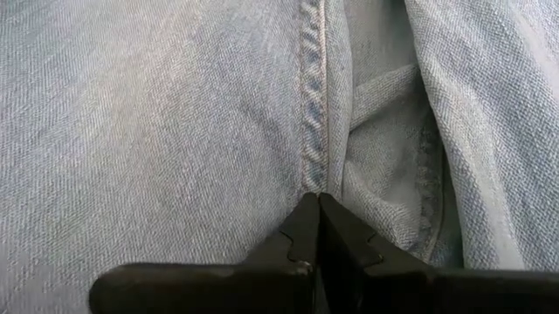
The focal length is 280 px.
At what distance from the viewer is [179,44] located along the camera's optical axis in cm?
12.8

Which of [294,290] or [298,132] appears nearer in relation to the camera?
[294,290]

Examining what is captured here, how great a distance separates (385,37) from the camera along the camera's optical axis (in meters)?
0.133

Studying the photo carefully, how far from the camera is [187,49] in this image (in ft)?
0.416

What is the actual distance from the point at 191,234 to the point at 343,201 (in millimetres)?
58

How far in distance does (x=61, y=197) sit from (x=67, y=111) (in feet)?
0.124

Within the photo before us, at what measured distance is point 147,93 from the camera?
12.0cm

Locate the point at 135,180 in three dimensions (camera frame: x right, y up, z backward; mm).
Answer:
(-58, -8, -111)

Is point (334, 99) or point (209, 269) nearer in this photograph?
point (209, 269)

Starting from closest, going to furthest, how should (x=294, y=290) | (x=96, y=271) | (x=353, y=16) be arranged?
1. (x=294, y=290)
2. (x=96, y=271)
3. (x=353, y=16)

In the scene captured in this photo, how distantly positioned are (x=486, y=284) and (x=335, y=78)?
9.7 centimetres

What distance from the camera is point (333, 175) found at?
0.107m

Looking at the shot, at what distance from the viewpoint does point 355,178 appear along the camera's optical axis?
10.9cm

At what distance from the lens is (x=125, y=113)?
0.388ft

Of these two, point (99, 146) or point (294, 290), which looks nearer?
point (294, 290)

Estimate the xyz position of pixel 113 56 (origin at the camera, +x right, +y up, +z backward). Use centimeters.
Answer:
(-7.7, 4.7, -12.8)

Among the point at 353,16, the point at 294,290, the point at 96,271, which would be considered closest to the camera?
the point at 294,290

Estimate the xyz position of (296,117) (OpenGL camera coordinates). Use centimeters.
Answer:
(0.6, 1.7, -11.5)

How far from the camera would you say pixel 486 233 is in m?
0.086

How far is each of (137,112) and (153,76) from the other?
1.8 cm

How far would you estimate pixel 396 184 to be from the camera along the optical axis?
4.31 inches

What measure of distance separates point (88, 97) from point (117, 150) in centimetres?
3.0
